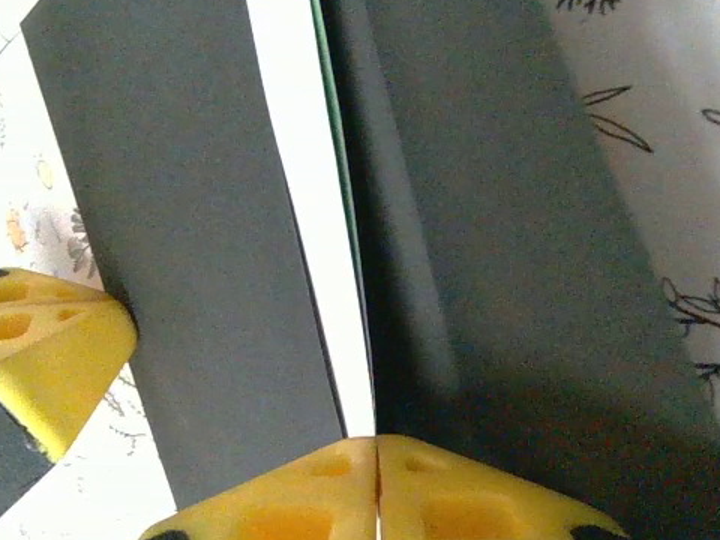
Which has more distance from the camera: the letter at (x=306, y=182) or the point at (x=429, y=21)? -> letter at (x=306, y=182)
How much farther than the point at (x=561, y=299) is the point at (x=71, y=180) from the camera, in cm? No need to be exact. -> 9
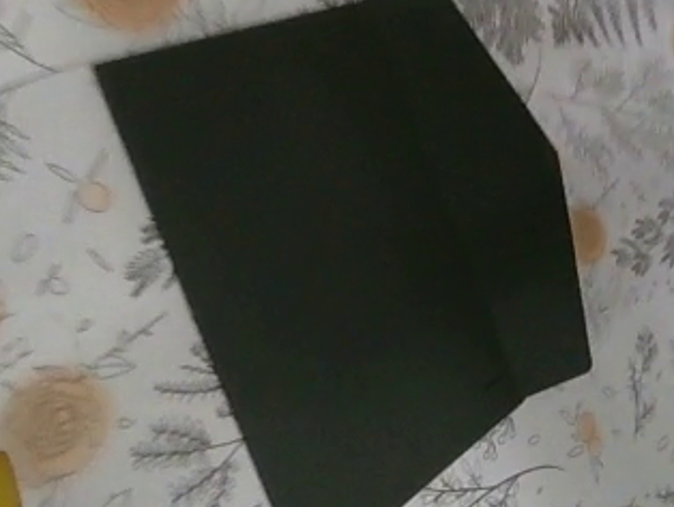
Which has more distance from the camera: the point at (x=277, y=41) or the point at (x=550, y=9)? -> point at (x=550, y=9)
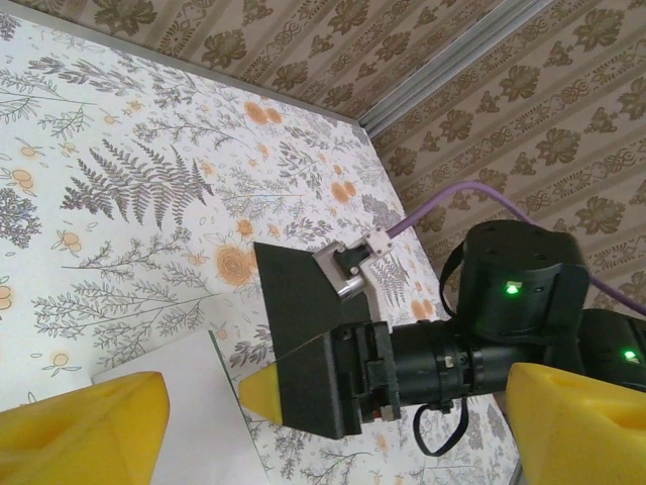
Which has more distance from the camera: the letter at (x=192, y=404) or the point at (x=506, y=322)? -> letter at (x=192, y=404)
